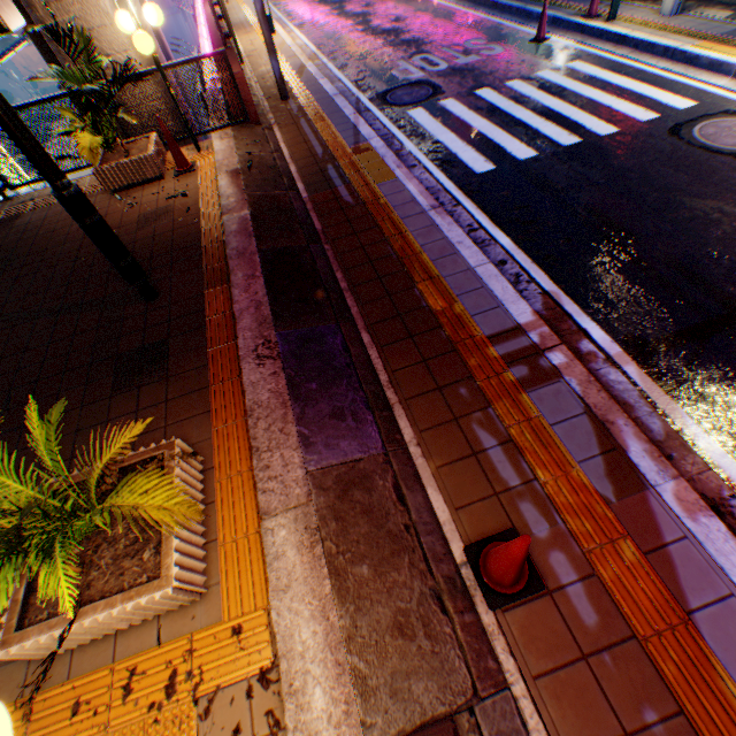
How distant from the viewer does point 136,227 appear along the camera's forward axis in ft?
18.9

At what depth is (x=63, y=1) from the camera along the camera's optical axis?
6137 mm

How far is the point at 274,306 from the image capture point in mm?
4098

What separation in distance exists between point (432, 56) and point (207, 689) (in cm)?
1302

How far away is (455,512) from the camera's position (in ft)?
9.00

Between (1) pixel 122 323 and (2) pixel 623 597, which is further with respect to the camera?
(1) pixel 122 323

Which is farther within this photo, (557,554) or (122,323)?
(122,323)

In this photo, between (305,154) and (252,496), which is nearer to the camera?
(252,496)

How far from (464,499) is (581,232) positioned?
391cm

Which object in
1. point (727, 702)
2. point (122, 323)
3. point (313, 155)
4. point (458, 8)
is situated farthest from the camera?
point (458, 8)

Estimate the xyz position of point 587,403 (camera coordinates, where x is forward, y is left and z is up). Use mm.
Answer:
(3107, -1850, -296)

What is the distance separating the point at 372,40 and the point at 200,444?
1397 centimetres

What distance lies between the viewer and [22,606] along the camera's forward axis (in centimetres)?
220

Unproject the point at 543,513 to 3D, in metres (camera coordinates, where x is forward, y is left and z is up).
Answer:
(2.65, -1.26, -1.05)

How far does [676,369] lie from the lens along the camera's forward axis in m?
3.40

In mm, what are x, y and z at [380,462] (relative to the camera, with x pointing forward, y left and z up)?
(2973, -98, -766)

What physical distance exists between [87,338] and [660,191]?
7.56 m

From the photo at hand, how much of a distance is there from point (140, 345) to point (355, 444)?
2.78 meters

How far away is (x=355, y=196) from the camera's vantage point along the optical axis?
5.69 meters

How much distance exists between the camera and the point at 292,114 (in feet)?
26.9

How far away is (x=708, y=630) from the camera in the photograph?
2.15 meters

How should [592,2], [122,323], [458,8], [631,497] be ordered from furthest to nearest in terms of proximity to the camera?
[458,8] > [592,2] > [122,323] > [631,497]

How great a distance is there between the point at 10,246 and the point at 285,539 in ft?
23.0
